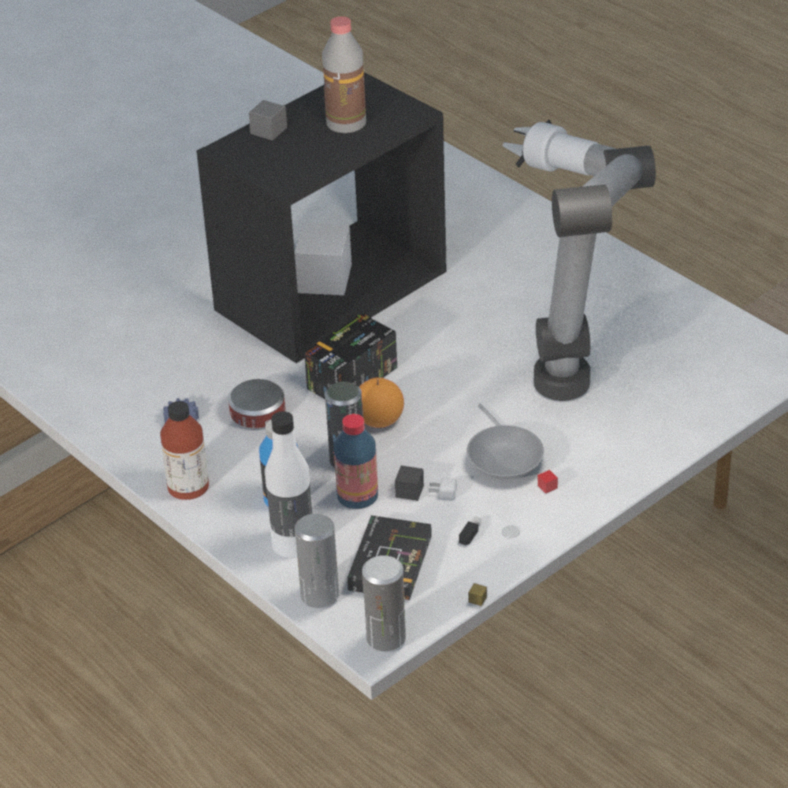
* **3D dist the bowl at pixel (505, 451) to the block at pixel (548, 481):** 0.1 meters.
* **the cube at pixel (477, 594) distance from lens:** 2.8 meters.
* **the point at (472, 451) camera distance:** 3.1 meters.
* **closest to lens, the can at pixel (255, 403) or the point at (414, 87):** The can at pixel (255, 403).
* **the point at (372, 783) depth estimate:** 3.7 meters.
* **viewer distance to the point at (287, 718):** 3.9 meters.
